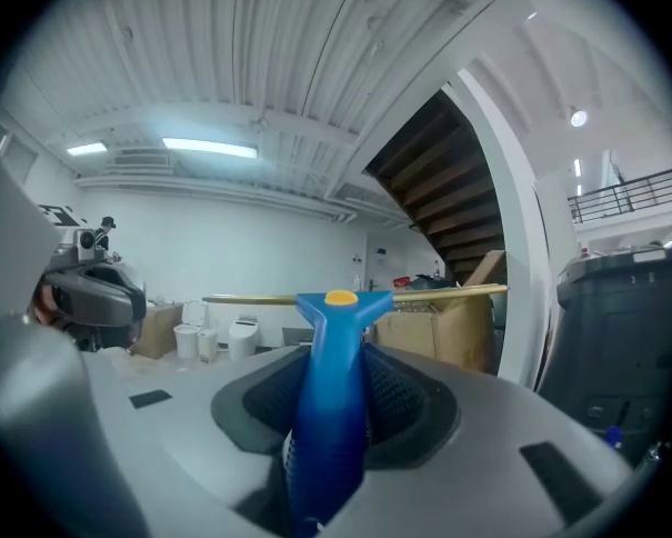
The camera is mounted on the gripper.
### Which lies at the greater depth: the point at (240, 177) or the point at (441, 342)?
the point at (240, 177)

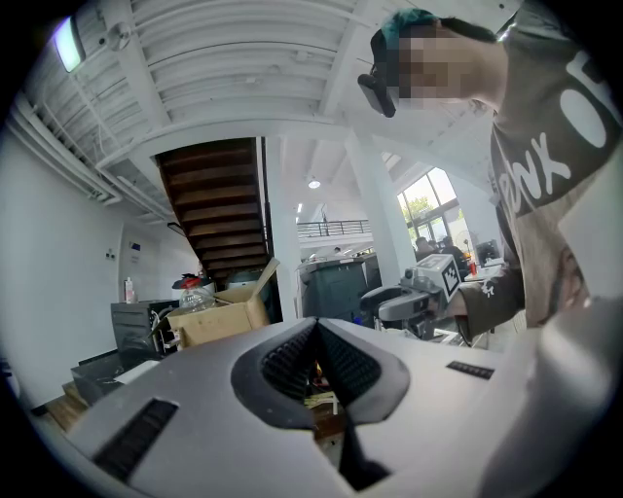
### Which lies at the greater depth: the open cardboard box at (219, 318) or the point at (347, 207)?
the point at (347, 207)

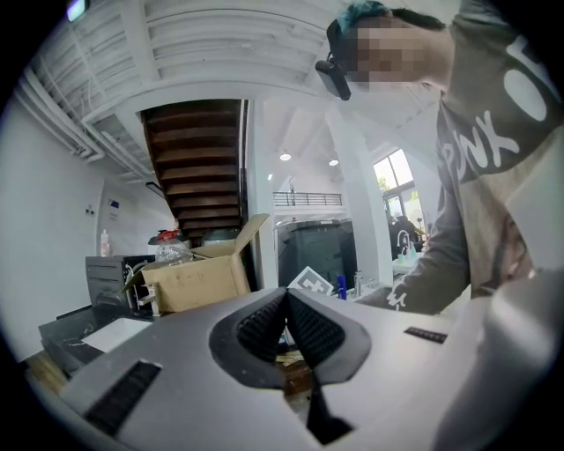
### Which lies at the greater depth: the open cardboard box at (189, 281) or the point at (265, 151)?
the point at (265, 151)

